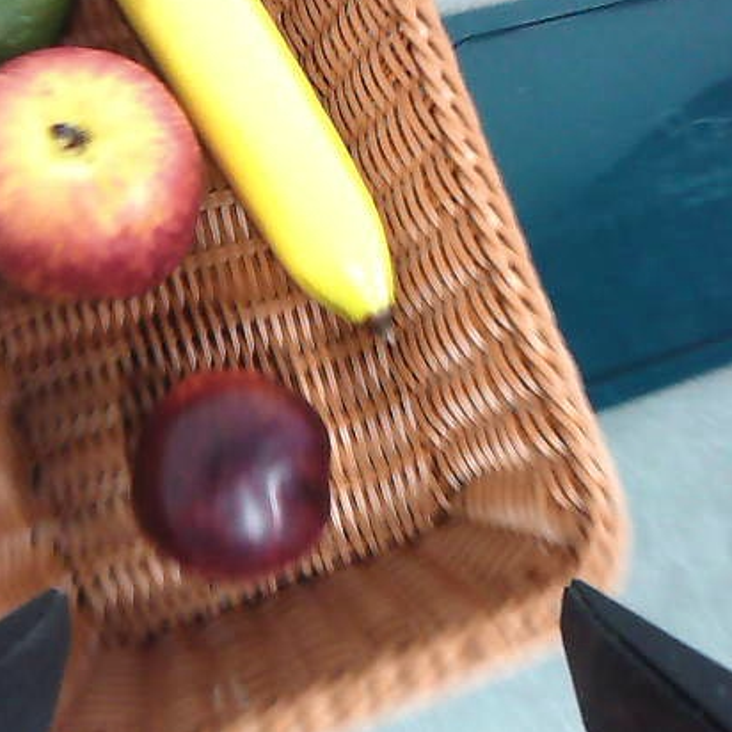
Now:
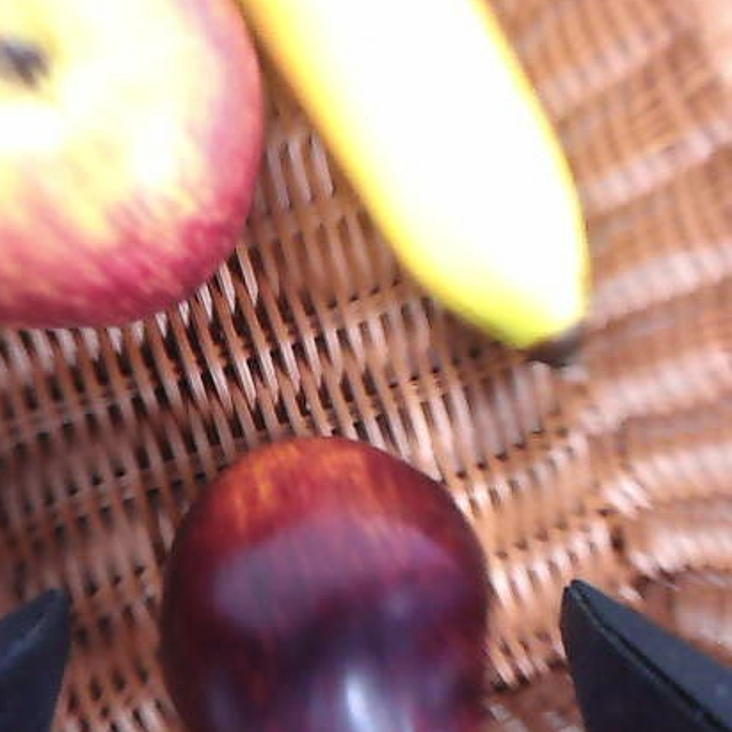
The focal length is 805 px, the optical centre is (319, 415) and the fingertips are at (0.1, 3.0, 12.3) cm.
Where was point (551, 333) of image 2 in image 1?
[373, 310]
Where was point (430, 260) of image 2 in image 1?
[299, 260]
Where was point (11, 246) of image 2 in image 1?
[62, 232]
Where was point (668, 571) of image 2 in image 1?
[464, 482]
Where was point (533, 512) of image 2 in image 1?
[379, 446]
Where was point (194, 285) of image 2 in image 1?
[158, 278]
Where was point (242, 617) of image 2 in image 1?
[181, 449]
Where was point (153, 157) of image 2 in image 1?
[140, 190]
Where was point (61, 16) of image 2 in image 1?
[97, 119]
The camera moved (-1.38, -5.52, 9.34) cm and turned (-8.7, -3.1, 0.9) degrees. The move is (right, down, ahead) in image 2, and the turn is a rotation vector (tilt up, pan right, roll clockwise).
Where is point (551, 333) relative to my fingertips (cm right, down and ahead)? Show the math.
Match in image 1: (373, 310)
Lens distortion: small
Corrected for the turn = (373, 310) rotated by (8.7, 3.1, -0.9) degrees = (417, 180)
Shift in y = 180 − 333 = -153 px
Pixels from centre = 180 − 415 = -235 px
Depth = (focal length × move down − pixels from centre × move ahead) ÷ shift = (805 × (-5.52) − (-235) × 9.34) ÷ (-153) = (-4443.6 − (-2194.9)) ÷ (-153) = -2248.7 ÷ (-153) = 14.7 cm
Right of the camera = (x − centre x) × depth ÷ focal length = (551 − 319) × 14.7 ÷ 805 = 4.2 cm
Down from the camera = (y − centre y) × depth ÷ focal length = (333 − 415) × 14.7 ÷ 805 = -1.5 cm
Offset = (right, down, depth) − fingertips = (4.2, -1.5, 14.7) − (0.1, 3.0, 12.3) = (4.1, -4.5, 2.4) cm
Would closing now pinch that exact spot? no
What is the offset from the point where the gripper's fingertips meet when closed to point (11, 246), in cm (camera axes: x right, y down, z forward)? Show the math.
Match in image 1: (62, 232)
Lens distortion: small
Corrected for the turn = (62, 232) rotated by (8.7, 3.1, -0.9) degrees = (95, 106)
Shift in y = 106 − 246 = -140 px
Pixels from centre = 106 − 415 = -309 px
Depth = (focal length × move down − pixels from centre × move ahead) ÷ shift = (805 × (-5.52) − (-309) × 9.34) ÷ (-140) = (-4443.6 − (-2886.06)) ÷ (-140) = -1557.54 ÷ (-140) = 11.1 cm
Right of the camera = (x − centre x) × depth ÷ focal length = (11 − 319) × 11.1 ÷ 805 = -4.2 cm
Down from the camera = (y − centre y) × depth ÷ focal length = (246 − 415) × 11.1 ÷ 805 = -2.3 cm
Offset = (right, down, depth) − fingertips = (-4.2, -2.3, 11.1) − (0.1, 3.0, 12.3) = (-4.3, -5.3, -1.2) cm
Would closing now pinch that exact spot? no
